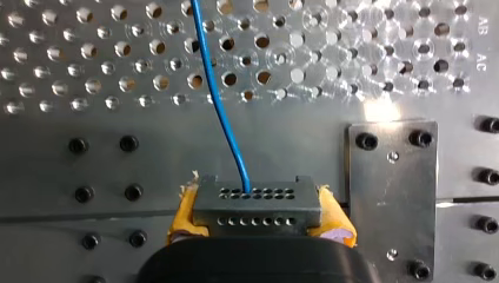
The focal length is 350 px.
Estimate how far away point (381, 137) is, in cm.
20.5
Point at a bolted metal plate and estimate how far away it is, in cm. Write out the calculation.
Location: (392, 173)
Opposite edges: (351, 201), (434, 201)
Apparent size = 434 - 351 = 83 px
Actual size ≈ 4.8 cm
Depth = focal length · actual size / apparent size = 350 · 4.8 / 83 = 20.2 cm
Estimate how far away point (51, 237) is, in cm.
22.4
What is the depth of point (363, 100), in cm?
20.5
